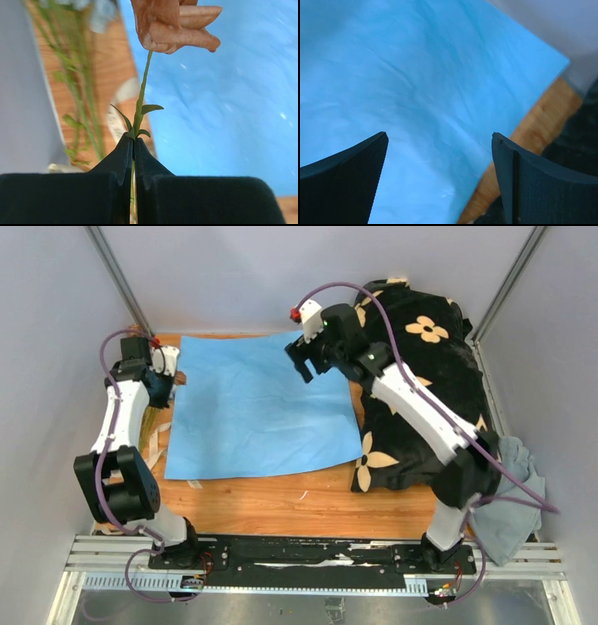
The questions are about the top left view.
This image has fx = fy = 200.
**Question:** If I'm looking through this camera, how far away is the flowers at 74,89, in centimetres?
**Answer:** It's roughly 28.4 centimetres from the lens.

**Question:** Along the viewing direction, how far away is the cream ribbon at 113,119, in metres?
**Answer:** The cream ribbon at 113,119 sits about 0.297 metres away.

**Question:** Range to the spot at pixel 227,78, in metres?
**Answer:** The spot at pixel 227,78 sits about 0.258 metres away.

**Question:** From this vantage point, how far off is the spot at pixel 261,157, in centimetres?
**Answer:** Estimated at 28.2 centimetres.

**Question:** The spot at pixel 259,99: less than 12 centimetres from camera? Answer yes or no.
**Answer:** No

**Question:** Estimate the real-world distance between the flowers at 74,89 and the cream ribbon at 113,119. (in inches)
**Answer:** Somewhere around 2.8 inches.

